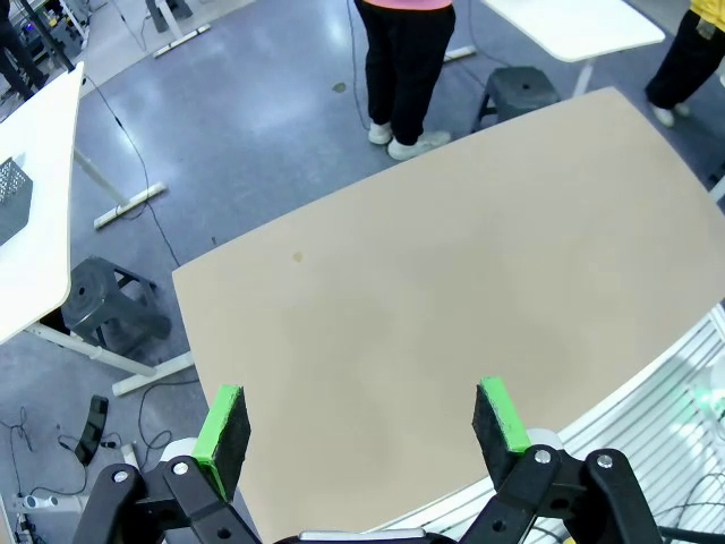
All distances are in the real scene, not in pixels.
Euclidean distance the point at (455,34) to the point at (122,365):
2.6 m
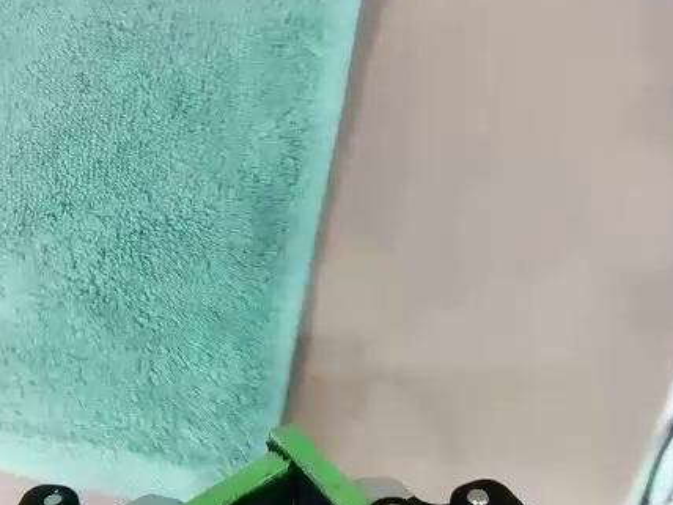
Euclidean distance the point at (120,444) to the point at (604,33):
0.2 m
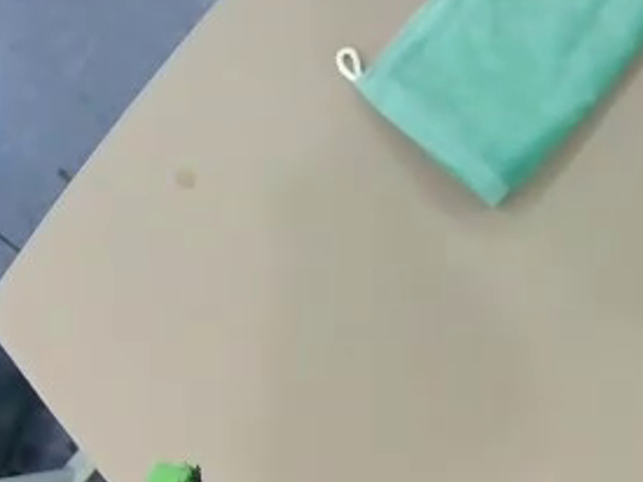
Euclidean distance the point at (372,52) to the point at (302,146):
0.1 m
